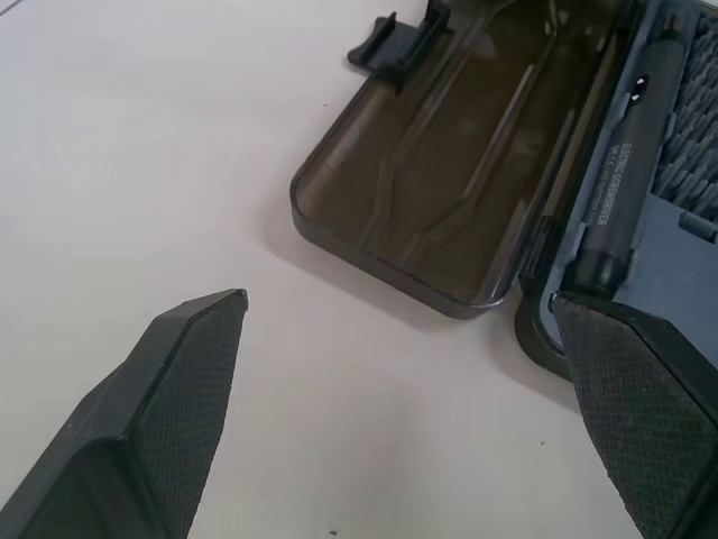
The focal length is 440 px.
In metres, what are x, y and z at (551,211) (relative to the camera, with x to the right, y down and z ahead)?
(0.070, -0.022, 0.161)

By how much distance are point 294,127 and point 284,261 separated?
2.43 inches

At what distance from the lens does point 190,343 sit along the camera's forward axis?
71 mm

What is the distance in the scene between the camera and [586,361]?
0.285 feet

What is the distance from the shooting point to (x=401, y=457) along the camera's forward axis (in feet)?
0.44

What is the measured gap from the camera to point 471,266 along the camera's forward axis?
0.517 ft

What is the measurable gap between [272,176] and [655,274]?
144 millimetres

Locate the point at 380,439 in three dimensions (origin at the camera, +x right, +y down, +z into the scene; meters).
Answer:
(0.006, 0.051, 0.135)

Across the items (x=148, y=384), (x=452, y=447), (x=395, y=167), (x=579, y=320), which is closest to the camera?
(x=148, y=384)

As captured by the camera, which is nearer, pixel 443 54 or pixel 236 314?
pixel 236 314

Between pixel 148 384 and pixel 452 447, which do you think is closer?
pixel 148 384

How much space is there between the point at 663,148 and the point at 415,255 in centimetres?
10.7

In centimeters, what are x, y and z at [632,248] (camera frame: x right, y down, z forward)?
(8.7, -0.7, 14.1)

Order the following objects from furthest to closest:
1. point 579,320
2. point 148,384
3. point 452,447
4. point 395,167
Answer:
point 395,167, point 452,447, point 579,320, point 148,384

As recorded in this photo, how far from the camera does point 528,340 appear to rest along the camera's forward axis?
5.67 inches

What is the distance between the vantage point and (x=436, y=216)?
166 mm

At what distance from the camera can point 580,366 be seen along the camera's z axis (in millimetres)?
89

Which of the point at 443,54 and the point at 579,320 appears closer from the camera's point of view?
the point at 579,320

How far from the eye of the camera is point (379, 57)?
196 millimetres

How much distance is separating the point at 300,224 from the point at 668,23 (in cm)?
19.0

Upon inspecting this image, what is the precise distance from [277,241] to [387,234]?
4.0 centimetres

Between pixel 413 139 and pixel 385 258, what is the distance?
56mm

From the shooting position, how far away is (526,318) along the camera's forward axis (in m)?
0.14
